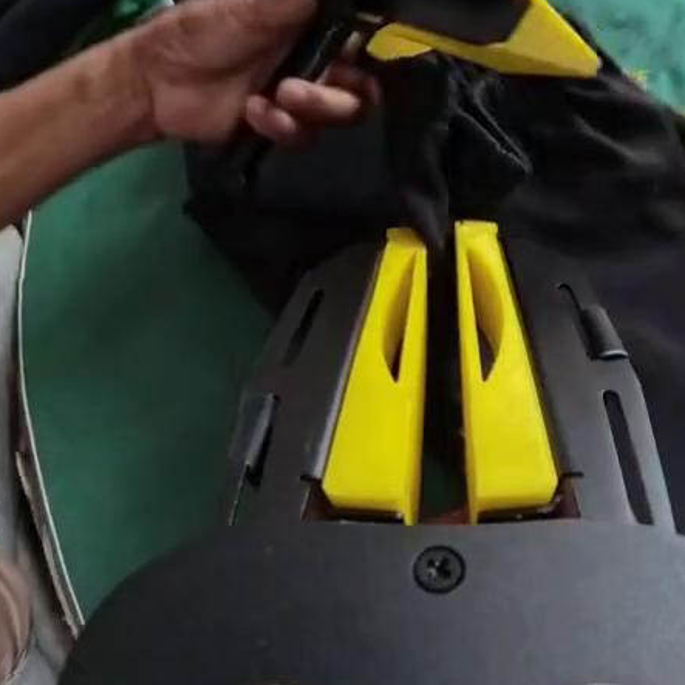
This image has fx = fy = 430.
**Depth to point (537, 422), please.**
Roughly 69 millimeters from the viewpoint.

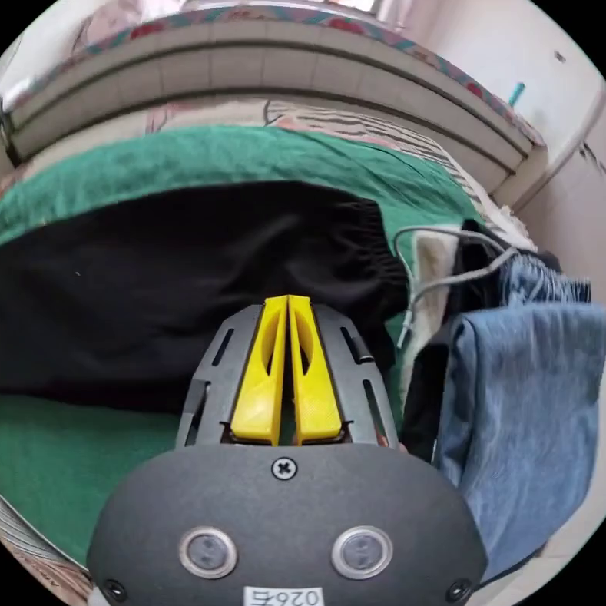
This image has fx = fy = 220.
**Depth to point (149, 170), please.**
Roughly 291 millimeters from the viewpoint.

